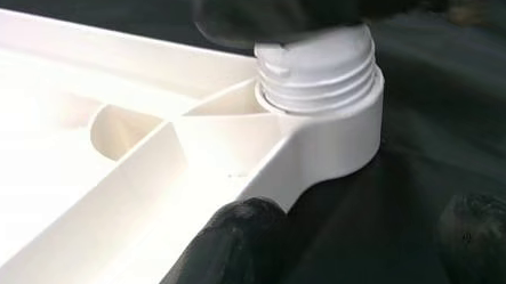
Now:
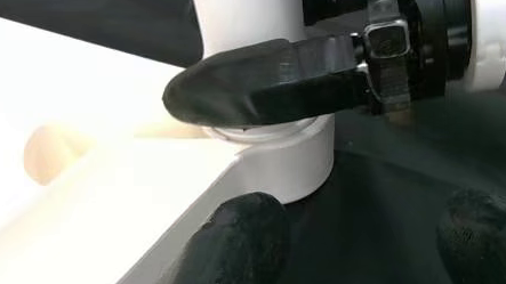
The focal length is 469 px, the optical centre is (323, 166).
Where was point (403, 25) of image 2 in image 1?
moved
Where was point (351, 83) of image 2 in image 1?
moved
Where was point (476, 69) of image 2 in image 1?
moved
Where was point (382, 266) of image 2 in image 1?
[414, 257]
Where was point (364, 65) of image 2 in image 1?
moved
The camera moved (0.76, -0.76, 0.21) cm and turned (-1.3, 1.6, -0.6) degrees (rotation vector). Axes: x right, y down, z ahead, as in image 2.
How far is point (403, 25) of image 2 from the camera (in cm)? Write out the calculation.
Match in image 1: it moved, so can't triangulate
Depth by eye ≈ 13.4 cm
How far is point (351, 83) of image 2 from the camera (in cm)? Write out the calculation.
Match in image 1: it moved, so can't triangulate
Depth by eye ≈ 14.7 cm
